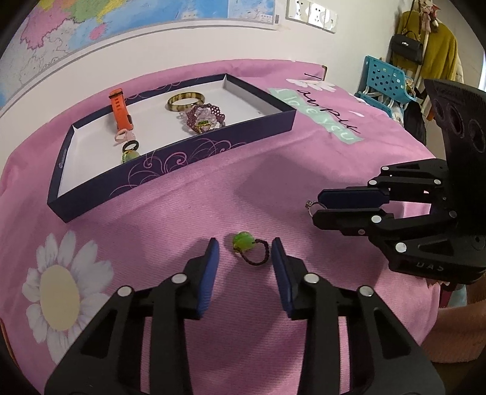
The estimated depth of the green bead at (243, 242) from the camera is 12.2 cm.
The true width of the green bead at (243, 242) is 1.5 cm.
